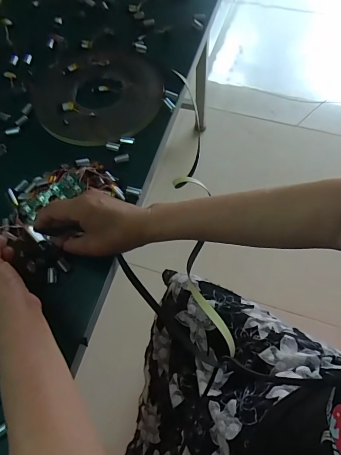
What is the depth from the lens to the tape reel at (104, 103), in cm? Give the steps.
Edge pixels: (31, 97), (163, 97)
Actual span parallel to the image plane ≈ 19.8 cm
Apparent span = 163 - 31 = 132 px
Focal length ≈ 340 px
Distance from the camera = focal length × actual span / apparent span = 340 × 19.8 / 132 = 51.0 cm
